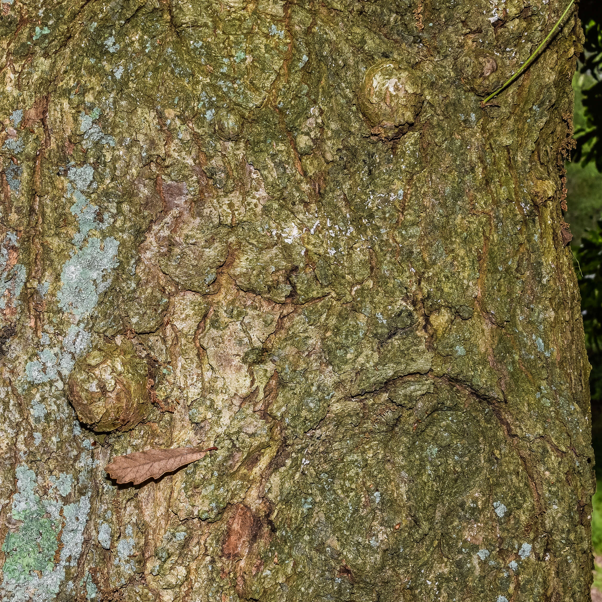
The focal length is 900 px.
Operator: Say whether the round bark knot near (110, 389) is located less than 1500 millimeters from the camera that shot this. Answer yes or no.
Robot: Yes.
Operator: How far is the spot at (399, 378) from where the picture was taken (mm)? Just the number.
Robot: 706
Operator: How far does the thin green stem lie from the point of view of this shot (mm)? Just the number.
Robot: 741
